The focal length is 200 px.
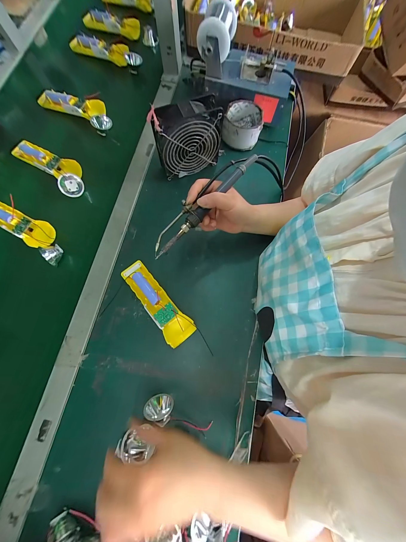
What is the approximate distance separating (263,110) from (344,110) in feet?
2.01

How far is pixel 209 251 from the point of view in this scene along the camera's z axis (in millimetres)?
393

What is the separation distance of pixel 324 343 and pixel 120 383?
12.09 inches

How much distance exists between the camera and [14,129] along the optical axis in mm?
621

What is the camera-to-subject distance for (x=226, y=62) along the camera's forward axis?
42.2 cm

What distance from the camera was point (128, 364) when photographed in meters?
0.33

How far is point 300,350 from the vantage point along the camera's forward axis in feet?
0.71

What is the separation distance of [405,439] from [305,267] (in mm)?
162

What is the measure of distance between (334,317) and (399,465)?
101 millimetres

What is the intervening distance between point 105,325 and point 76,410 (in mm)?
132

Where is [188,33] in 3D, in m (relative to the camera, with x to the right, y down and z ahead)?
(-0.034, -0.547, 0.453)

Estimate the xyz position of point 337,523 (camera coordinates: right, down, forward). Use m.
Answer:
(0.092, 0.173, 0.134)

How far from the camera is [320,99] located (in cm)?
81.5

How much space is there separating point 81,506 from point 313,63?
0.98m

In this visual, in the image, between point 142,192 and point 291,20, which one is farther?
point 291,20

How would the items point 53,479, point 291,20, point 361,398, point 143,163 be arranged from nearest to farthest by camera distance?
1. point 361,398
2. point 53,479
3. point 143,163
4. point 291,20

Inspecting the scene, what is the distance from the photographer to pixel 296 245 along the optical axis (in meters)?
0.26

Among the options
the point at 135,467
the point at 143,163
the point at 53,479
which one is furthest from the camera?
the point at 143,163

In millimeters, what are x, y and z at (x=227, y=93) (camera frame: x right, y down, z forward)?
(53, -388, 431)

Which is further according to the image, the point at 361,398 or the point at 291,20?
the point at 291,20

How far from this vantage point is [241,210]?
11.77 inches

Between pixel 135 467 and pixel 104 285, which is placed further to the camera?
pixel 104 285

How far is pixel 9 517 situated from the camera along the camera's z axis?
273mm
